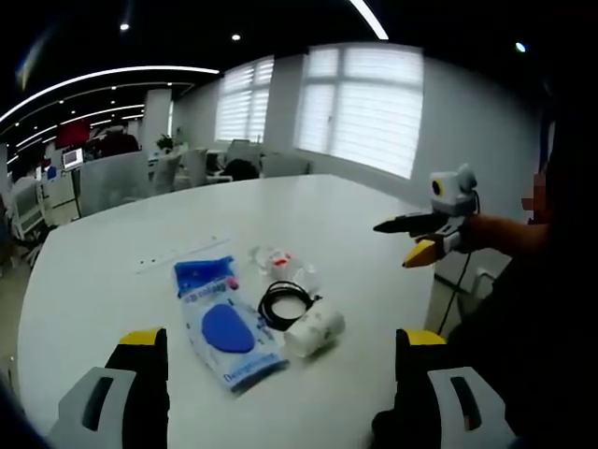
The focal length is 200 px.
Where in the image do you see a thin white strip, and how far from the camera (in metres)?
(182, 253), 0.490 metres

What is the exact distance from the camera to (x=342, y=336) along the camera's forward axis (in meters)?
0.328

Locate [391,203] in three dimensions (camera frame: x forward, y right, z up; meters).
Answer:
(1.224, 0.688, 0.226)

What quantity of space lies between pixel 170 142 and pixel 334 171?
312.5 centimetres

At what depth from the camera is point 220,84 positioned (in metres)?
3.733

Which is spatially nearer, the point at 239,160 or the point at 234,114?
the point at 239,160

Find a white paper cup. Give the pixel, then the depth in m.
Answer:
(316, 327), 0.279 m

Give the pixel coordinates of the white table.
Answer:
(113, 281)

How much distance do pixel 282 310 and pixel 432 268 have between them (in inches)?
21.36

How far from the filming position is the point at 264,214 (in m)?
0.774

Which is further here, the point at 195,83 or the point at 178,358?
the point at 195,83

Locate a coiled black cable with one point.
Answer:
(285, 301)

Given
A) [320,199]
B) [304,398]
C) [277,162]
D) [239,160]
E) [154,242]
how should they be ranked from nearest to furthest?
1. [304,398]
2. [154,242]
3. [320,199]
4. [277,162]
5. [239,160]

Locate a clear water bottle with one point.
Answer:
[280,263]

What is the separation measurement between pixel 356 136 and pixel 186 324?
261.0cm

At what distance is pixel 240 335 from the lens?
0.964ft

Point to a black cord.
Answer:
[455, 290]

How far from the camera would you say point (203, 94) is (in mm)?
4258

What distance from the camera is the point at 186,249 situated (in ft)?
1.665

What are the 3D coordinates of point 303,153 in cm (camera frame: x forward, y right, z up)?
(283.8, 19.3, 125.5)

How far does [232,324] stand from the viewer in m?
0.311

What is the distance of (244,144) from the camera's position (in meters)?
2.811

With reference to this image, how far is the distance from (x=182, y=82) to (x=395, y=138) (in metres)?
5.552
